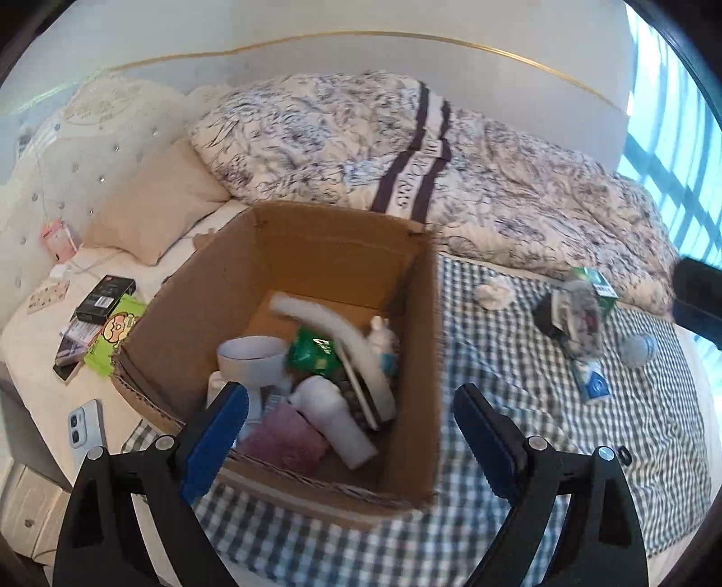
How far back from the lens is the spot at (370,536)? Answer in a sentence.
The spot at (370,536) lies at roughly 0.190 metres from the camera.

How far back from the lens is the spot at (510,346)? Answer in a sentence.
The spot at (510,346) lies at roughly 0.354 metres from the camera.

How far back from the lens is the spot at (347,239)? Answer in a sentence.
The spot at (347,239) lies at roughly 0.318 metres from the camera.

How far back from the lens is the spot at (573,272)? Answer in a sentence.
The spot at (573,272) lies at roughly 0.378 metres from the camera.

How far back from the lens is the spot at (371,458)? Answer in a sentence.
The spot at (371,458) lies at roughly 0.244 metres from the camera.

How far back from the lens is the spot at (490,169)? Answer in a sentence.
The spot at (490,169) lies at roughly 0.650 metres from the camera.

